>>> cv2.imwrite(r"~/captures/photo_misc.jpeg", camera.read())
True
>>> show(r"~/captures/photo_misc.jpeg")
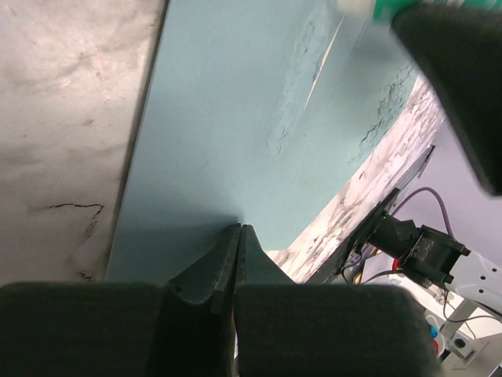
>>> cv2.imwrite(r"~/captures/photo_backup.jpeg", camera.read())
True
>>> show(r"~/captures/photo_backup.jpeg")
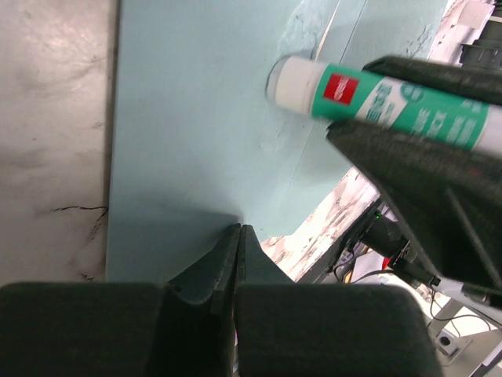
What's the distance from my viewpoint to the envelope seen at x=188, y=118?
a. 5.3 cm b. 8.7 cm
b
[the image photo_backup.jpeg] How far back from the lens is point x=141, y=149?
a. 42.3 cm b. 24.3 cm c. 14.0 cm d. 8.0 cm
d
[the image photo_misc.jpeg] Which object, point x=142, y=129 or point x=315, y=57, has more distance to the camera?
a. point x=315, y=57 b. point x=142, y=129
a
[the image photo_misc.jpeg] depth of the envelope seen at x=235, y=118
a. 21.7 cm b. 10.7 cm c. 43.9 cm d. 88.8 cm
b
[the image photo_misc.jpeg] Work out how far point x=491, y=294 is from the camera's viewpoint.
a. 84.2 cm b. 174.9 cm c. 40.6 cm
c
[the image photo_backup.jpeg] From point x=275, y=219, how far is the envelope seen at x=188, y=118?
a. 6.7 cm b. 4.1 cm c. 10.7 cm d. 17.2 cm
c
